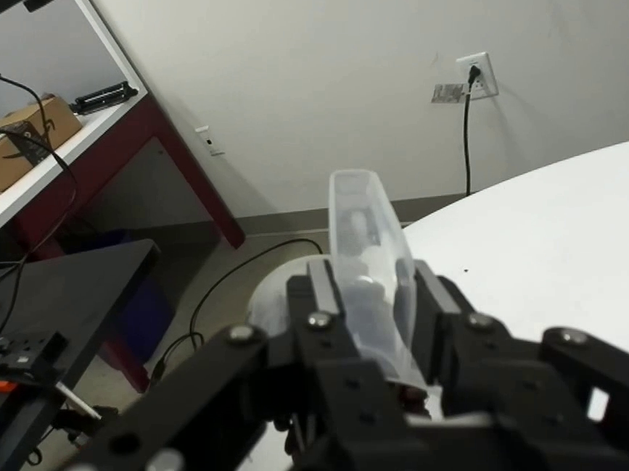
The handle at (366, 242) further away than the point at (476, 404)?
[A] Yes [B] No
-> A
How far is the point at (471, 136) from me, looking through this camera?
[A] 12.3 inches [B] 26.9 inches [C] 59.0 inches [D] 5.6 inches
-> C
Please tell me the depth of the point at (500, 337) as seen from the camera.
[A] 4.9 inches [B] 7.9 inches
-> A
What's the z-distance of the point at (357, 224) from the camera?
[A] 33.6 inches [B] 7.0 inches [C] 15.3 inches [D] 3.2 inches
-> B
Guess how far the point at (159, 185) is from the lens.
[A] 18.5 inches [B] 39.5 inches [C] 8.7 inches [D] 84.4 inches
-> D
Tell me the distance from the viewpoint to the point at (589, 339).
[A] 5.0 inches [B] 2.7 inches [C] 9.3 inches [D] 1.4 inches
-> A
